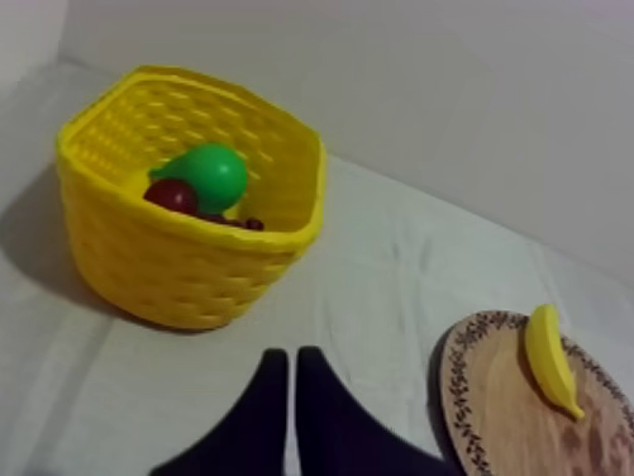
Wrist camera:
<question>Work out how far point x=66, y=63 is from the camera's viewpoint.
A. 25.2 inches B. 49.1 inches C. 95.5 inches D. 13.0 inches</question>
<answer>A</answer>
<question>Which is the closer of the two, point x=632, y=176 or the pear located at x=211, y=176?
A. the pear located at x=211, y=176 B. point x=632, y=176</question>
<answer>A</answer>
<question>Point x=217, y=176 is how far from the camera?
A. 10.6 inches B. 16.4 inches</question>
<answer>B</answer>
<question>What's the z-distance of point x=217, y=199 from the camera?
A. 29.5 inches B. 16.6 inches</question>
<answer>B</answer>
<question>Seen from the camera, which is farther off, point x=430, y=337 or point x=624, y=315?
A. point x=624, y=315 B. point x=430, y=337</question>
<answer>A</answer>
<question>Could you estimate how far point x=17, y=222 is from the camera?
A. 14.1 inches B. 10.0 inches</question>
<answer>A</answer>
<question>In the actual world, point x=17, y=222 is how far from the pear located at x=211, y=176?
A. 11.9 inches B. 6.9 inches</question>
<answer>B</answer>
